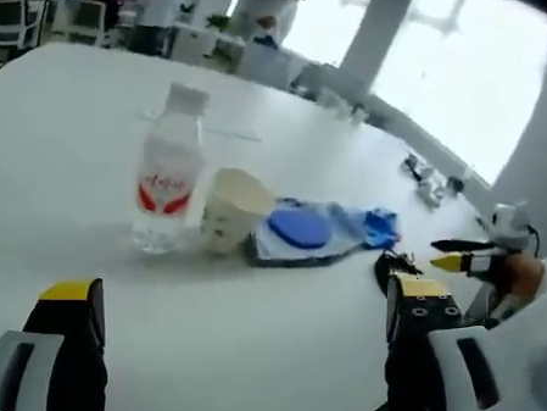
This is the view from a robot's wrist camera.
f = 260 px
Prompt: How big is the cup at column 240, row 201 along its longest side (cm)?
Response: about 8.9 centimetres

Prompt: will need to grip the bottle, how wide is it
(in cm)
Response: about 4.9 centimetres

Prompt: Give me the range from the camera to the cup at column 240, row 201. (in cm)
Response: about 25.7 centimetres

